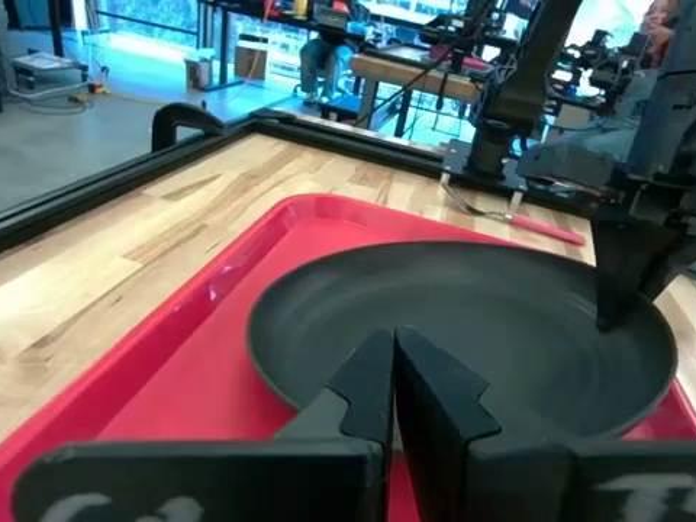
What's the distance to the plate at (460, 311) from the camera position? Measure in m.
0.38
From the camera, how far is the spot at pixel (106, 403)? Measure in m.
0.24
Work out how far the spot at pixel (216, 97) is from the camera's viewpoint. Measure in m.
3.92
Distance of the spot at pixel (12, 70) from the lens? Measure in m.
3.31
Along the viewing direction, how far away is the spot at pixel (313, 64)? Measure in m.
3.63
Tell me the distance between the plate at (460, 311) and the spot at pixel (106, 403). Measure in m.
0.26
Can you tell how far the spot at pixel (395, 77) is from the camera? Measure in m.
1.89
